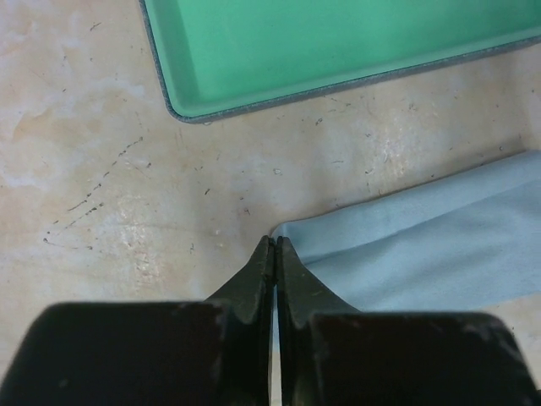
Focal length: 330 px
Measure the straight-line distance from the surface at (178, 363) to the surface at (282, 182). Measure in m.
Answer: 0.121 metres
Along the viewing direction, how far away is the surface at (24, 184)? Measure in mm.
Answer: 150 millimetres
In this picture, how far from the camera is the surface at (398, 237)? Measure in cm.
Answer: 15.0 centimetres
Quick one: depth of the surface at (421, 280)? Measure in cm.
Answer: 15.3 centimetres
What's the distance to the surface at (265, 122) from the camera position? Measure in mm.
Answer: 145 millimetres
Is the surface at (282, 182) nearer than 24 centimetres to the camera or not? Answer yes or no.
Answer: yes
